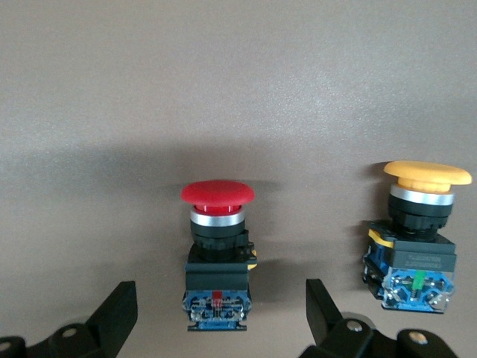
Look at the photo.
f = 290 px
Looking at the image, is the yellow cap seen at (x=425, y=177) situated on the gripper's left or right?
right
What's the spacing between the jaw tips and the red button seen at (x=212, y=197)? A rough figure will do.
56 mm
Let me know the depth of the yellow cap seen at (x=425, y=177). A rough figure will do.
138 mm
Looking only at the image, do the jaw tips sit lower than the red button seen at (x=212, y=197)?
yes
